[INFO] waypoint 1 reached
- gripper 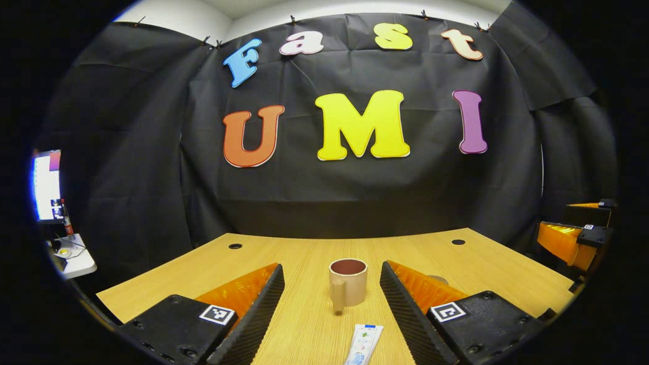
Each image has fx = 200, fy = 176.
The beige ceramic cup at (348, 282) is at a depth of 0.30 m.
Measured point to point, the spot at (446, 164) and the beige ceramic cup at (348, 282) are 0.60 m apart.
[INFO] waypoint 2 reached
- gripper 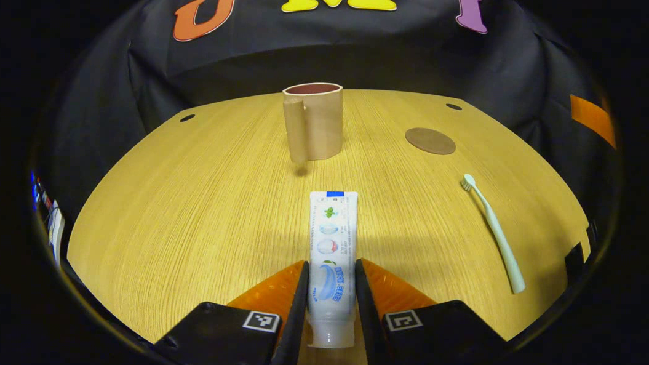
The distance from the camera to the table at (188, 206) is 0.20 m.
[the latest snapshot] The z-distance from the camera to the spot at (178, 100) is 0.54 m.
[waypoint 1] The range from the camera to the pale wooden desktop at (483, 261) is 0.37 m.
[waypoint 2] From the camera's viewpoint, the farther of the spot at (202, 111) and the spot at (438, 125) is the spot at (202, 111).
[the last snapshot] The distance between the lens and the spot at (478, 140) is 0.30 m.
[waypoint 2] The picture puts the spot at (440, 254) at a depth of 0.14 m.
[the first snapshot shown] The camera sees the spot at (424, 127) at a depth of 0.65 m.
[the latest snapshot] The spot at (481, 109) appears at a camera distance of 0.53 m.
